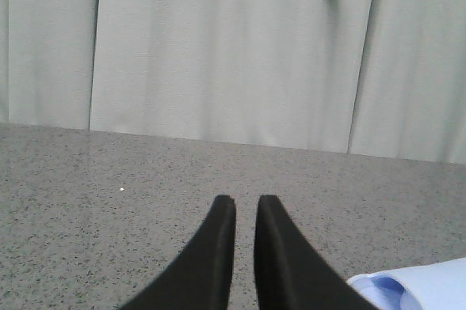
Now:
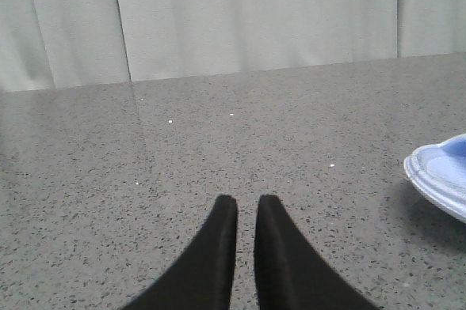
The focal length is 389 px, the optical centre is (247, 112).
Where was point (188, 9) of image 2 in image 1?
[162, 73]
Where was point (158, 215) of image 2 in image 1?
[91, 306]
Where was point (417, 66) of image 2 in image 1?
[363, 167]
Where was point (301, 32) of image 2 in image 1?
[264, 112]
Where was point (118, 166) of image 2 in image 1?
[59, 236]
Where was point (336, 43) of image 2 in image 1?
[294, 129]
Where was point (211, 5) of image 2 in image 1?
[185, 73]
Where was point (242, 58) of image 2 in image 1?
[205, 126]
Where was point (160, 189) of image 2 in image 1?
[98, 273]
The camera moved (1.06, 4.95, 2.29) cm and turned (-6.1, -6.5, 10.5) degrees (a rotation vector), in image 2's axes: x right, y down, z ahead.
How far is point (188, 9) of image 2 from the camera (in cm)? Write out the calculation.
Match in image 1: (162, 73)
Lens distortion: small
Without the rotation = (162, 73) rotated by (6.1, 6.5, -10.5) degrees = (197, 44)
Disparity in y = 44 − 9 = 35 px
Pixels from centre = 44 − 112 = -68 px
Depth = (focal length × move down − pixels from centre × move ahead) / disparity = (389 × 4.95 − (-68) × 2.29) / 35 = (1925.55 − (-155.72)) / 35 = 2081.27 / 35 = 59.5 cm
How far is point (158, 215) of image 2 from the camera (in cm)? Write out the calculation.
Match in image 1: (91, 306)
Lens distortion: small
Without the rotation = (91, 306) rotated by (6.1, 6.5, -10.5) degrees = (177, 271)
Disparity in y = 271 − 215 = 56 px
Pixels from centre = 271 − 112 = 159 px
Depth = (focal length × move down − pixels from centre × move ahead) / disparity = (389 × 4.95 − 159 × 2.29) / 56 = (1925.55 − 364.11) / 56 = 1561.44 / 56 = 27.9 cm
